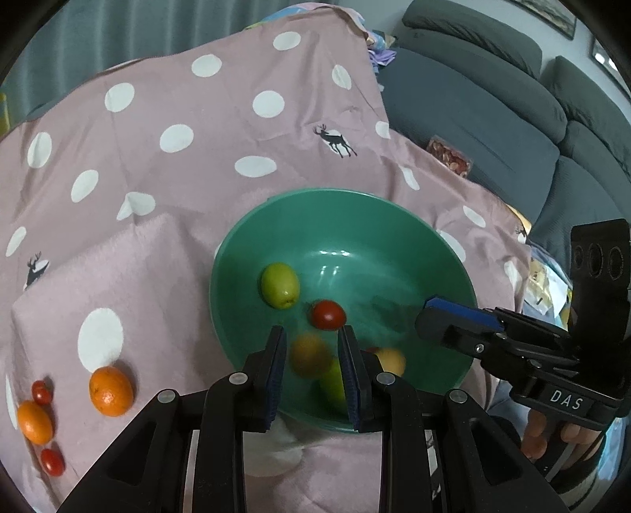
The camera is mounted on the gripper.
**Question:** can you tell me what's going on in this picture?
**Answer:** a black gripper is held over a green bowl with some fruit and a tomato in it, on a spotted cloth with more oranges and tomatoes to the left and a sofa behind.

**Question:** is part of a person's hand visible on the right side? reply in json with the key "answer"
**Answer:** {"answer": "yes"}

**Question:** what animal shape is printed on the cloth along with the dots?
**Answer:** a dark deer

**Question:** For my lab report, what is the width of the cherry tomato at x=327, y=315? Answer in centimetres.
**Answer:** Roughly 3.2 cm.

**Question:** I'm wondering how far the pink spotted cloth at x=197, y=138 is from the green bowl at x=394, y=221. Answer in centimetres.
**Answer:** ~38.9 cm

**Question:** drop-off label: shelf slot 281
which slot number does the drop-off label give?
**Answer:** slot 281

